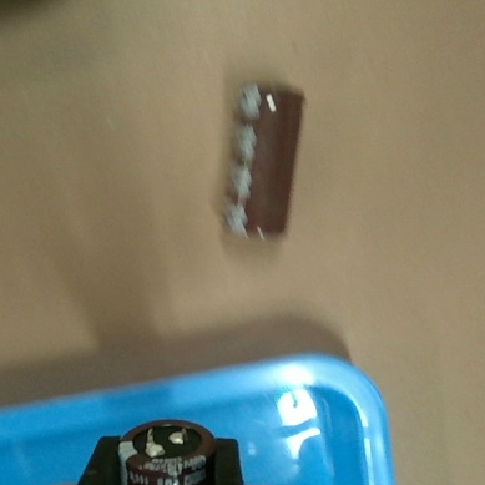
Need depth of the dark brown capacitor at (269, 109) from the camera. (in inches) 7.7 inches
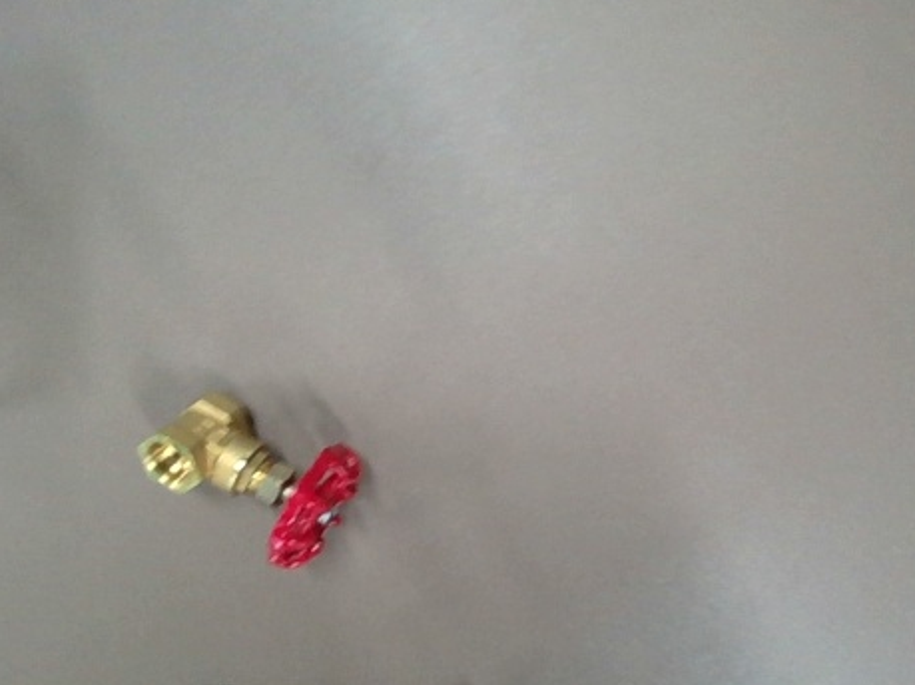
Need depth of the red valve from the camera. (in inches) 11.4 inches
